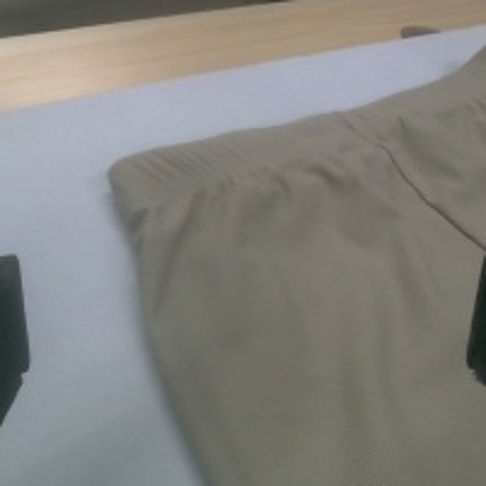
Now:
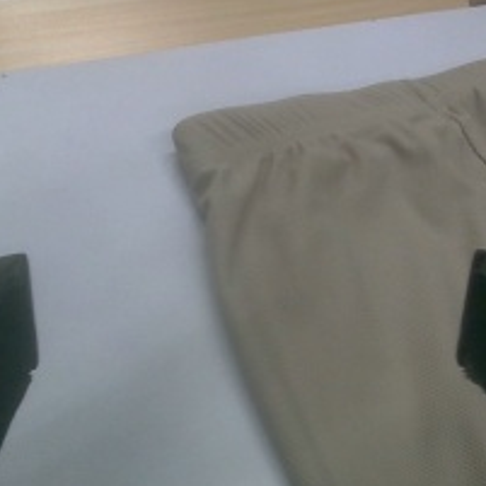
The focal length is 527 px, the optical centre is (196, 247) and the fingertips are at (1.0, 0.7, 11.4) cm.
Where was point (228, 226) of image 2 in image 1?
[159, 262]
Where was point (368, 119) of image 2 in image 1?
[299, 151]
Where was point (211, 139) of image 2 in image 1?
[144, 178]
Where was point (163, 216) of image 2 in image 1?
[97, 256]
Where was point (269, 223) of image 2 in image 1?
[201, 257]
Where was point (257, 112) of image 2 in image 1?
[190, 149]
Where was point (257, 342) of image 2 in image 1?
[188, 377]
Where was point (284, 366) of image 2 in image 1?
[215, 398]
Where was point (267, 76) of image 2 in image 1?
[202, 113]
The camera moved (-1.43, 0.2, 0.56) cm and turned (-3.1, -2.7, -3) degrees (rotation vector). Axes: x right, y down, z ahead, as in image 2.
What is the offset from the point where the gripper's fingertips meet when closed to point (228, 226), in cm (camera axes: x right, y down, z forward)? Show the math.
In image 1: (159, 262)
Lens distortion: small
Corrected for the turn = (159, 262) rotated by (3.1, 2.7, 3) degrees = (184, 232)
Disparity in x = 184 - 228 = -44 px
Pixels from centre = 184 - 196 = -12 px
Depth = (focal length * move right - pixels from centre * move ahead) / disparity = (527 * (-1.43) - (-12) * 0.56) / (-44) = (-753.61 - (-6.72)) / (-44) = -746.89 / (-44) = 17.0 cm
Right of the camera = (x - centre x) * depth / focal length = (228 - 196) * 17.0 / 527 = 1.0 cm
Down from the camera = (y - centre y) * depth / focal length = (226 - 247) * 17.0 / 527 = -0.7 cm
From the fingertips = (right, down, depth) - fingertips = (1.0, -0.7, 17.0) - (1.0, 0.7, 11.4) = (0.0, -1.4, 5.6) cm
Between the fingers? no
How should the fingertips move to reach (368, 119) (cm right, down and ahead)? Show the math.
In image 1: (299, 151)
Lens distortion: small
Corrected for the turn = (299, 151) rotated by (3.1, 2.7, 3) degrees = (332, 126)
Disparity in x = 332 - 368 = -36 px
Pixels from centre = 332 - 196 = 136 px
Depth = (focal length * move right - pixels from centre * move ahead) / disparity = (527 * (-1.43) - 136 * 0.56) / (-36) = (-753.61 - 76.16) / (-36) = -829.77 / (-36) = 23.0 cm
Right of the camera = (x - centre x) * depth / focal length = (368 - 196) * 23.0 / 527 = 7.5 cm
Down from the camera = (y - centre y) * depth / focal length = (119 - 247) * 23.0 / 527 = -5.6 cm
From the fingertips = (right, down, depth) - fingertips = (7.5, -5.6, 23.0) - (1.0, 0.7, 11.4) = (6.5, -6.3, 11.6) cm
Between the fingers? no
